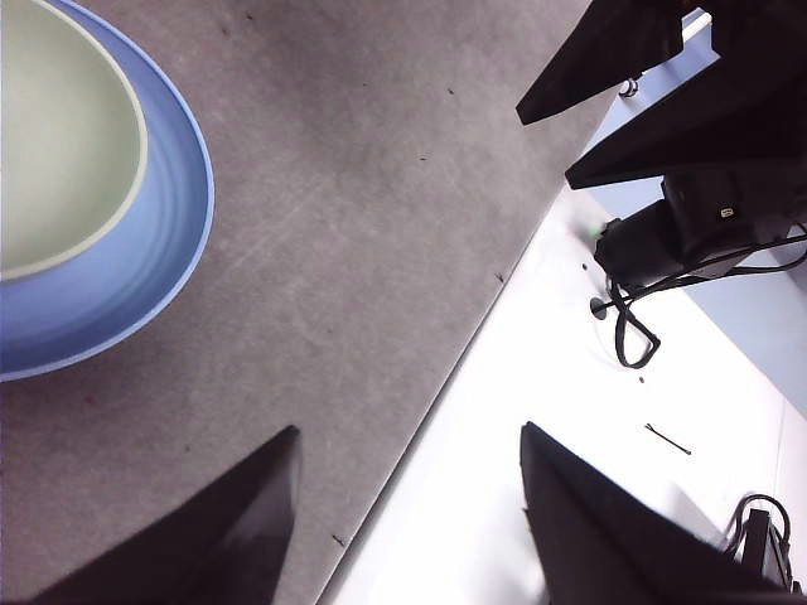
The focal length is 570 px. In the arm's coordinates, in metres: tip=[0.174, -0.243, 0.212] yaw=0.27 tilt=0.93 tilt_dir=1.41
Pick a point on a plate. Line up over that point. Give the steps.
Plate: pixel (63, 314)
Going straight down, the gripper lands at: (220, 521)
Error right in the picture ≈ -0.082 m
Error up in the picture ≈ 0.071 m
Picture right, in the arm's axes = (cos(yaw), sin(yaw)) = (cos(0.27), sin(0.27)) = (0.964, 0.267)
Picture up, in the arm's axes = (-sin(yaw), cos(yaw)) = (-0.267, 0.964)
Move = error right × picture right + error up × picture up = -0.082 × (0.964, 0.267) + 0.071 × (-0.267, 0.964) = (-0.098, 0.047) m
Target = tip + move = (0.174, -0.243) + (-0.098, 0.047) = (0.076, -0.196) m
Length of the move = √((-0.098)² + 0.047²) = 0.109 m
Lined up before the move (within 0.02 m)? 0.109 ≥ 0.02, so no
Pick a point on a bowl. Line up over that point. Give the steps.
Bowl: pixel (73, 122)
Going straight down, the gripper lands at: (220, 521)
Error right in the picture ≈ -0.098 m
Error up in the picture ≈ 0.160 m
Picture right, in the arm's axes = (cos(yaw), sin(yaw)) = (cos(0.27), sin(0.27)) = (0.964, 0.267)
Picture up, in the arm's axes = (-sin(yaw), cos(yaw)) = (-0.267, 0.964)
Move = error right × picture right + error up × picture up = -0.098 × (0.964, 0.267) + 0.160 × (-0.267, 0.964) = (-0.137, 0.128) m
Target = tip + move = (0.174, -0.243) + (-0.137, 0.128) = (0.037, -0.115) m
Length of the move = √((-0.137)² + 0.128²) = 0.187 m
Lined up before the move (within 0.02 m)? 0.187 ≥ 0.02, so no
